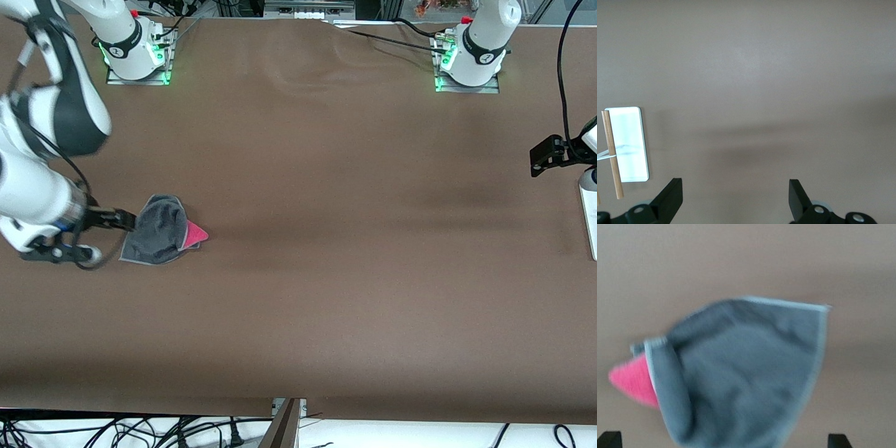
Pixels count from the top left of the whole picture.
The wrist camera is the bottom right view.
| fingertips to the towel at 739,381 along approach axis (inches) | 8.4 |
